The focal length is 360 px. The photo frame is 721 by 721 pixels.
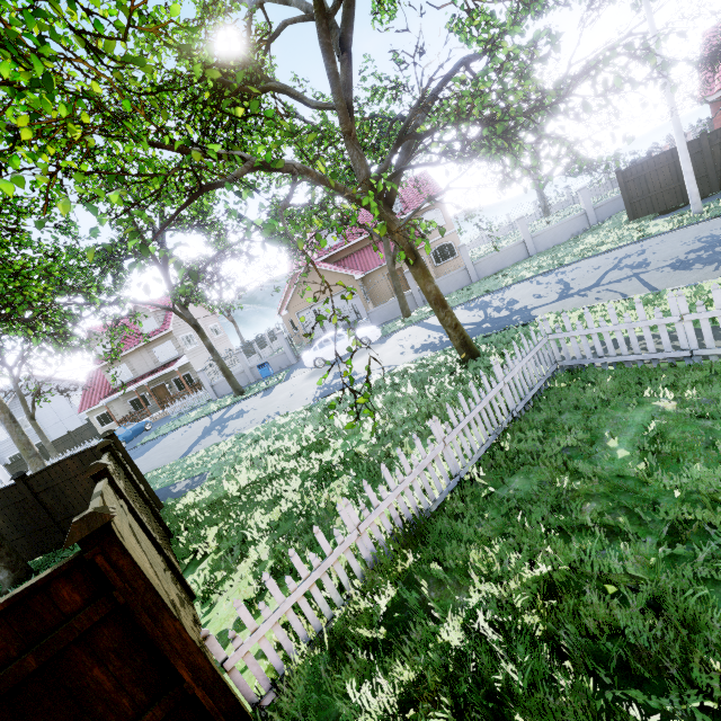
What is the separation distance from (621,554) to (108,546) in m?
4.39

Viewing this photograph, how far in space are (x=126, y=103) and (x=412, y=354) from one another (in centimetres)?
1182

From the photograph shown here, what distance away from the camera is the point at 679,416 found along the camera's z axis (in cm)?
455

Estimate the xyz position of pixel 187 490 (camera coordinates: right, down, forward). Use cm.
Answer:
(-524, 394, 1093)

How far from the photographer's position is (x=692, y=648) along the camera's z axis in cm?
241

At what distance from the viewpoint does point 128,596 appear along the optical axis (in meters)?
2.84

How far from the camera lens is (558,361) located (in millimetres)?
7074

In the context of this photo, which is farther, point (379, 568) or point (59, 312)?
point (59, 312)

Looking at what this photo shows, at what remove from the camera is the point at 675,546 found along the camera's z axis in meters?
3.16

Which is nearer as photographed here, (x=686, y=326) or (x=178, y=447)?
(x=686, y=326)

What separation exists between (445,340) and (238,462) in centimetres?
835

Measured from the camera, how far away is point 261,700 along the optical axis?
3.42 metres

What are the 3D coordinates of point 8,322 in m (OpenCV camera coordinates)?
(-8.88, -0.95, 9.09)

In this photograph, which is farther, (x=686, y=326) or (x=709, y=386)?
(x=686, y=326)

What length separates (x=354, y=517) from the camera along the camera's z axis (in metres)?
4.18

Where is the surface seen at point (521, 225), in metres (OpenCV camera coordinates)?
(9.68, -8.12, 21.73)

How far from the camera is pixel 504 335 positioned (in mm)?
10977

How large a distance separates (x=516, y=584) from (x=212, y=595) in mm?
4634

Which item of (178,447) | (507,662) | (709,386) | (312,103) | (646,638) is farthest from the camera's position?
(178,447)

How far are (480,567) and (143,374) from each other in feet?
113

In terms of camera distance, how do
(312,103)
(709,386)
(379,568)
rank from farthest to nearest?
(312,103), (709,386), (379,568)

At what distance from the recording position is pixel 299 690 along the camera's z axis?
3359 mm

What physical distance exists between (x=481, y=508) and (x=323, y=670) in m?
2.44
